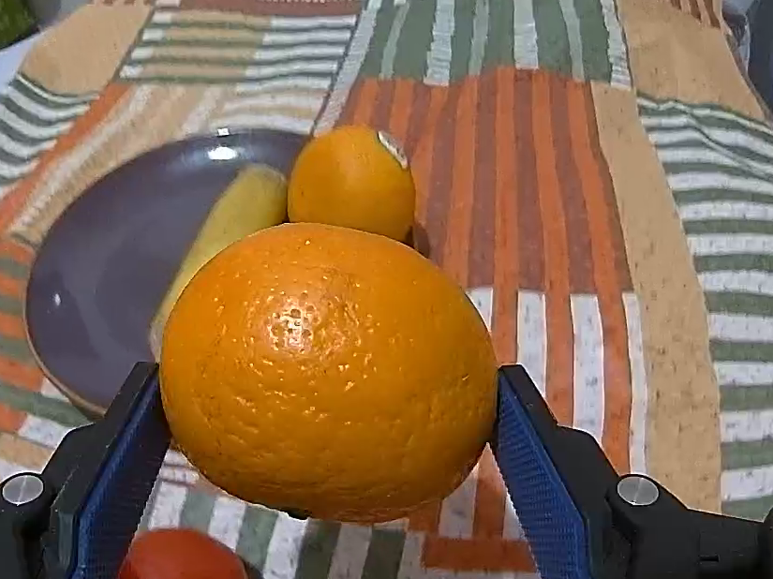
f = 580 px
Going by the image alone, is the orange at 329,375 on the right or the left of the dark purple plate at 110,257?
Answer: right
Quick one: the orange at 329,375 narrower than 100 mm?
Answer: Yes.
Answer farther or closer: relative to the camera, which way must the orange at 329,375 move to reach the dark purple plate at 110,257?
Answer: farther
